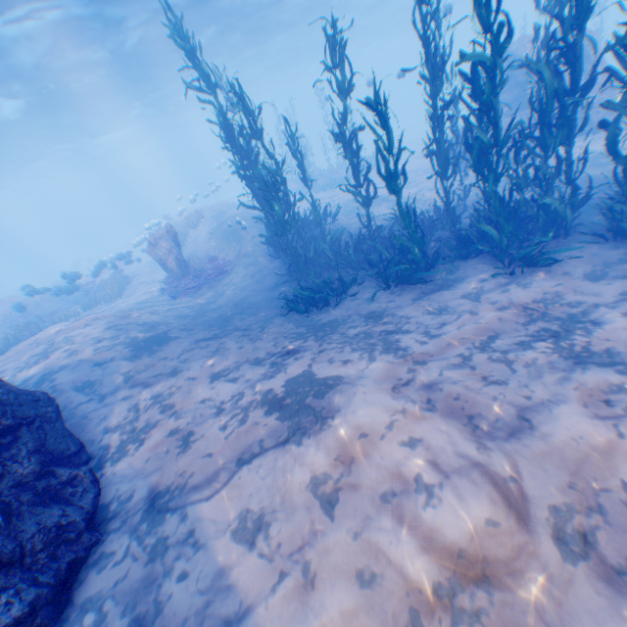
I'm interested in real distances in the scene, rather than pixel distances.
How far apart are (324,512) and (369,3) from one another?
41513 mm

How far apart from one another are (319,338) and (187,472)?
3470 millimetres

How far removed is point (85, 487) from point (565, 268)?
942 cm

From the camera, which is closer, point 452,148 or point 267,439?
point 267,439

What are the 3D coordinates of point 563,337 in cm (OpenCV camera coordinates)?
(393, 38, 492)

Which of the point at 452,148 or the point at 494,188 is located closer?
the point at 494,188

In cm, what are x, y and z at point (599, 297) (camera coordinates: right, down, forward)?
(513, -29, 563)

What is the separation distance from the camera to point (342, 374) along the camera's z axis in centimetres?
481

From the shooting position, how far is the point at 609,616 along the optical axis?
8.28 ft

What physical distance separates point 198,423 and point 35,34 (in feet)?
72.8

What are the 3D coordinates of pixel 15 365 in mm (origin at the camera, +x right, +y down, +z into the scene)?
(-8073, 1418, 8484)

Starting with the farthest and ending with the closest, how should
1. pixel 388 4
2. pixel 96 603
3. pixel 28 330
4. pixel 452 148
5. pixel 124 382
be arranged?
pixel 388 4, pixel 28 330, pixel 452 148, pixel 124 382, pixel 96 603

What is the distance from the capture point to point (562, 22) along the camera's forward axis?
19.1 ft

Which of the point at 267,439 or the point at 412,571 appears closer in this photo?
the point at 412,571

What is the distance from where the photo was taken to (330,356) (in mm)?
5578

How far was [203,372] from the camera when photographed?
6262mm

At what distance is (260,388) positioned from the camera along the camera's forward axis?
5172mm

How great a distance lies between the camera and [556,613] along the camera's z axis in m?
2.57

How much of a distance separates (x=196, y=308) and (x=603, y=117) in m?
18.9

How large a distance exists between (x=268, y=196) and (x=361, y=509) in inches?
320

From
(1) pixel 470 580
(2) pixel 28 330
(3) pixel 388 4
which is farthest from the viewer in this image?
(3) pixel 388 4

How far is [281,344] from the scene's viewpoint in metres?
6.74

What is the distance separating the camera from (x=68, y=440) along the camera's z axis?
16.5ft
